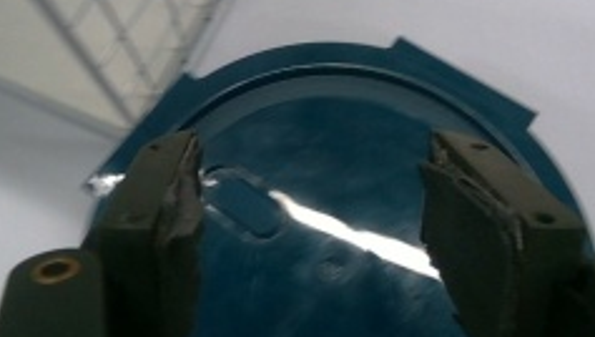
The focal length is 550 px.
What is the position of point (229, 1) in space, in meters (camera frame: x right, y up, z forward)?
(-0.034, 0.084, 0.267)

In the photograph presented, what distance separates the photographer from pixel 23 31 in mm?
250

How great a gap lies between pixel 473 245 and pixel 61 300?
6.0 centimetres

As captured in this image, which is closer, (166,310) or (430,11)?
(166,310)

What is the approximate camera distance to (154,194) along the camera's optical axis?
0.081m

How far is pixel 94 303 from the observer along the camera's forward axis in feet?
0.213

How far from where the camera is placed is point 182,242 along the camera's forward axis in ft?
0.279

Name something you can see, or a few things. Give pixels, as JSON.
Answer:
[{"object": "dark blue round lidded container", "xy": [340, 257]}]

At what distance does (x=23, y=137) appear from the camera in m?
0.248

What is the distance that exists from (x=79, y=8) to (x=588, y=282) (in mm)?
247

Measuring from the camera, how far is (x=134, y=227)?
73 mm

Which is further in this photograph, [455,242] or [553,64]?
[553,64]

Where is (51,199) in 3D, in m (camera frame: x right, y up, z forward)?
(-0.110, -0.014, 0.237)

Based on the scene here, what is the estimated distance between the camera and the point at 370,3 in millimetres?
267

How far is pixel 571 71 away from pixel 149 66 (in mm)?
192

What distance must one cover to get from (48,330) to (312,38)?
21.9 cm

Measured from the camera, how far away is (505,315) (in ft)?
0.254

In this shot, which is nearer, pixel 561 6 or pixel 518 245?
pixel 518 245
